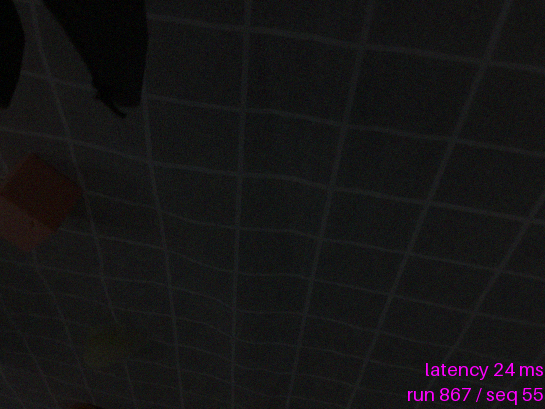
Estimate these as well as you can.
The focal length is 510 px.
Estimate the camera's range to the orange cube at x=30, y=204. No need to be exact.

I'd estimate 271 millimetres.

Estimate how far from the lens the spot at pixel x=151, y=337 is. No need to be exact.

401 millimetres from the camera.

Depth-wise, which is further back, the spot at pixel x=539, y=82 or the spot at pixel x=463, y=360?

The spot at pixel x=463, y=360 is the farther one.

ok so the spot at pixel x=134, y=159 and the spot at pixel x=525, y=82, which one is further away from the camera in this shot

It's the spot at pixel x=134, y=159.

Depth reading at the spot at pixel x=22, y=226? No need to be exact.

Roughly 278 millimetres.

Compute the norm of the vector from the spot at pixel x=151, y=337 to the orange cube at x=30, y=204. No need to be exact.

Approximately 170 millimetres.

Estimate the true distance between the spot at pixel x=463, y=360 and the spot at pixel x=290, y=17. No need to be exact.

Best guess: 253 millimetres.

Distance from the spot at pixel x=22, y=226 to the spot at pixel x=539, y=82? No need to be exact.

~258 millimetres

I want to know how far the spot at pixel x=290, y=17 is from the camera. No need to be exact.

It's 202 millimetres away.

